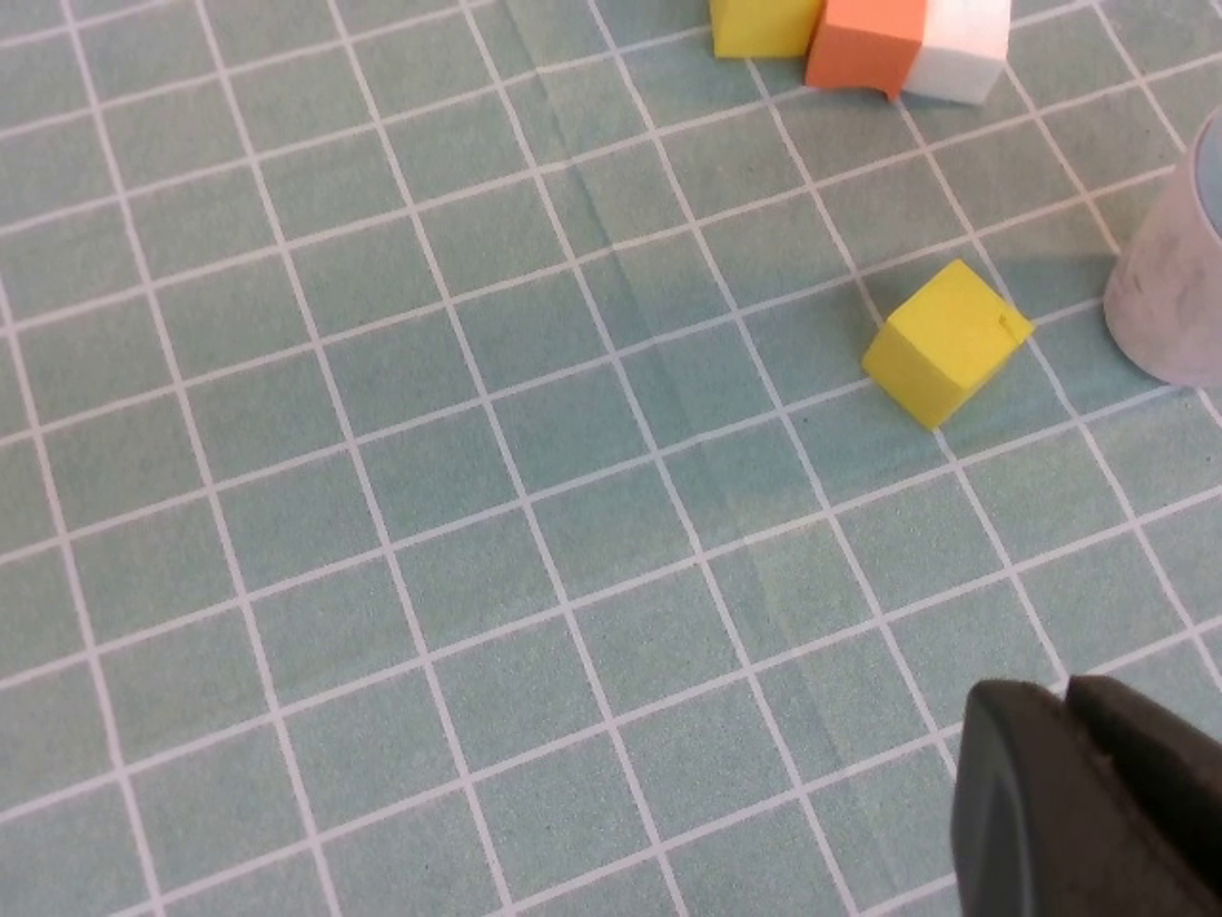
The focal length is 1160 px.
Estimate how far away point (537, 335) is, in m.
0.413
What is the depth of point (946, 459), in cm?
40.1
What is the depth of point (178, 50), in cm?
45.3
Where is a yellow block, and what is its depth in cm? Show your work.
Location: (948, 339)
Opposite edges: (890, 396), (994, 292)
Span in pixels = √((994 − 890)² + (396 − 292)²) = 147 px
Physical span ≈ 4.8 cm
Distance = focal length × physical span ÷ span in pixels = 1160 × 4.8 ÷ 147 = 37.9 cm
